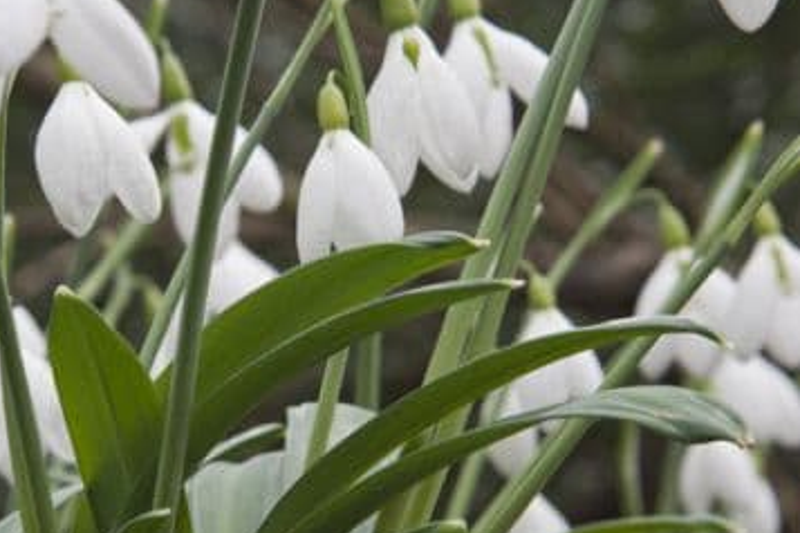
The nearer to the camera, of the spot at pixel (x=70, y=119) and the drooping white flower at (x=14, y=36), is the drooping white flower at (x=14, y=36).
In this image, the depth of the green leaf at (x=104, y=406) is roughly 46 cm.
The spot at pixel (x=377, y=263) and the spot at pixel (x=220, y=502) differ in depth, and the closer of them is the spot at pixel (x=377, y=263).
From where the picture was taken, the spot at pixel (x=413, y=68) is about 49 cm away.
